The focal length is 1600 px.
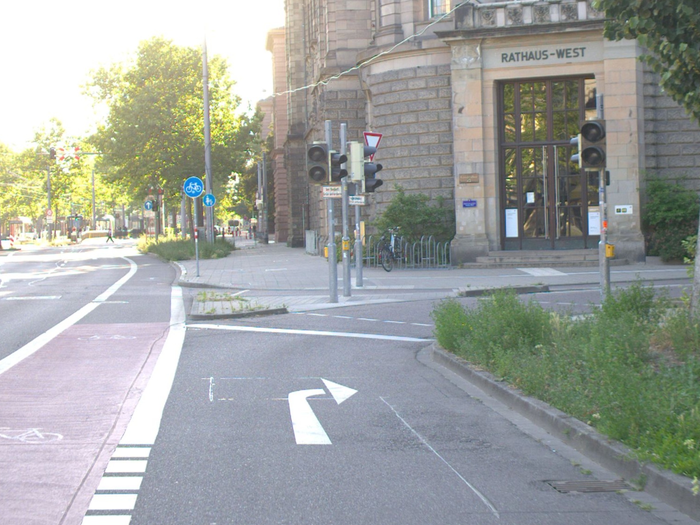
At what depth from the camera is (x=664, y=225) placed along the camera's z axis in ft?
150

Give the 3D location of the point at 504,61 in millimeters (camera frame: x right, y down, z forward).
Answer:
(4548, -5902, 47229)

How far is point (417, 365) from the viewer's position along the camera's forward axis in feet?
60.9

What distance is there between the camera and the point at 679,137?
153 ft

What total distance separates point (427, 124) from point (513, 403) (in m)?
36.3

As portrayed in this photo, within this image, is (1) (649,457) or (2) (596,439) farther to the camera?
(2) (596,439)

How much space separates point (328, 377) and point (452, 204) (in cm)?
3248

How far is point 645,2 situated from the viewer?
1665 cm

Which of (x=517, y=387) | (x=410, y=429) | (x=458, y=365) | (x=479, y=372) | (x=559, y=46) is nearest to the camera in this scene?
(x=410, y=429)

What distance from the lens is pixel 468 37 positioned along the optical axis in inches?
1854

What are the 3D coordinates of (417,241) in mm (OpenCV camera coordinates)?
(1995, -623, 47205)

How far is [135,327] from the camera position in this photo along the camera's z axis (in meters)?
25.1

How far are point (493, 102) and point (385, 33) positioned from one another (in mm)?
10963

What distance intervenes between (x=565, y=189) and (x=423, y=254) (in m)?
4.78

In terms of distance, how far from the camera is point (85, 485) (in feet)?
31.7

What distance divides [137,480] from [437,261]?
3894 cm

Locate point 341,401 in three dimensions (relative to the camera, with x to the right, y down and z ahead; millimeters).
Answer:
(-81, 1268, 14729)

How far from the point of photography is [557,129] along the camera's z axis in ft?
187

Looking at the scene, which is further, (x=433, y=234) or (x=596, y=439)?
(x=433, y=234)

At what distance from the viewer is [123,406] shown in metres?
14.2

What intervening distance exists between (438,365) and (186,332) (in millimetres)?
6509

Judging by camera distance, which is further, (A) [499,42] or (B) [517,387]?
(A) [499,42]

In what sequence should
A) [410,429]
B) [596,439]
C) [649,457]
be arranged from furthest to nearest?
[410,429]
[596,439]
[649,457]
